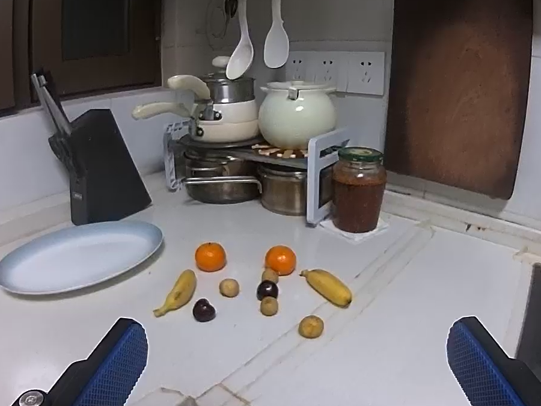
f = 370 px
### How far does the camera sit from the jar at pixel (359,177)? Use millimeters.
It's roughly 636 millimeters from the lens.

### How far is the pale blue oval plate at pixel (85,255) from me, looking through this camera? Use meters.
The pale blue oval plate at pixel (85,255) sits about 0.562 meters away.

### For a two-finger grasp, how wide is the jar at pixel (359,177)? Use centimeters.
8.9 centimeters or so.

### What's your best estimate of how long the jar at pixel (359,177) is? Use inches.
Around 6.0 inches, longest side.

